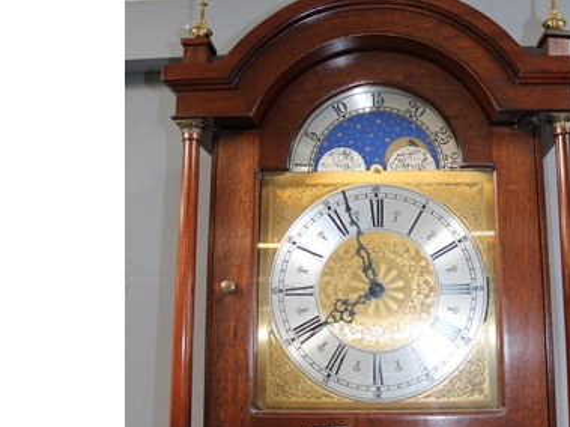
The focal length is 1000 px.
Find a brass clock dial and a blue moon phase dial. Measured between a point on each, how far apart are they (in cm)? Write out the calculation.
Brass clock dial: at (379, 289), depth ≈ 113.9 cm
Blue moon phase dial: at (375, 134), depth ≈ 117.1 cm
Gap in the image plane ≈ 17.8 cm
Depth gap = 117.1 - 113.9 = 3.2 cm
Distance = √(gap in the image plane² + depth gap²) = √(17.8² + 3.2²) = 18.1 cm
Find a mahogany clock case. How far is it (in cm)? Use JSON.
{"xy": [483, 136], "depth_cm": 115.4}
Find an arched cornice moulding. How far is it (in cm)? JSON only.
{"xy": [373, 32], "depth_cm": 114.6}
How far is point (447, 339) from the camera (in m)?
1.129
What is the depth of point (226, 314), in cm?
113.1
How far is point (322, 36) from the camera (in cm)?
114.8
